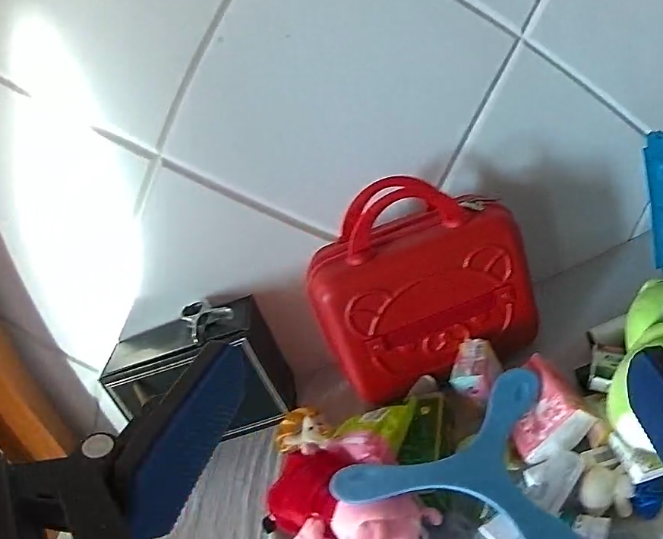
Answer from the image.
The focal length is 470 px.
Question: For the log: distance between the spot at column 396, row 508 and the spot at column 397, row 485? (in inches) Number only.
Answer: 1.0

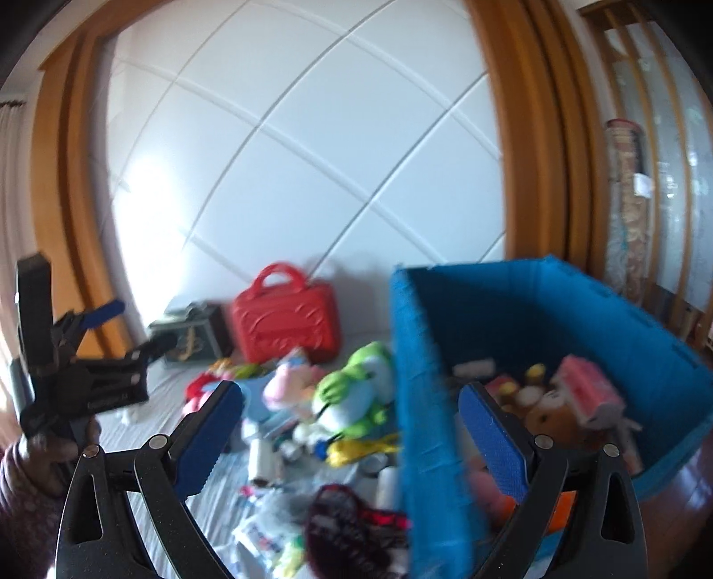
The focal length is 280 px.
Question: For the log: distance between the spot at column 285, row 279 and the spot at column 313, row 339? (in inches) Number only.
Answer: 8.5

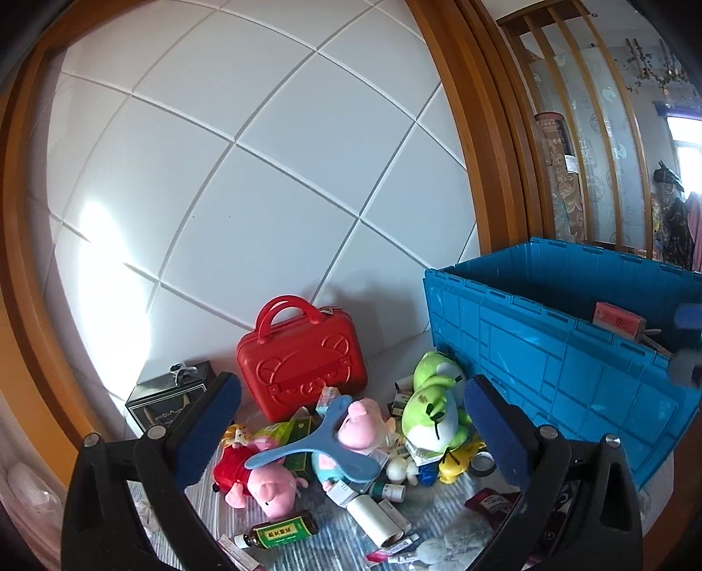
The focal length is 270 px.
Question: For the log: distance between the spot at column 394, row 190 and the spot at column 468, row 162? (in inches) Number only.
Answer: 12.1

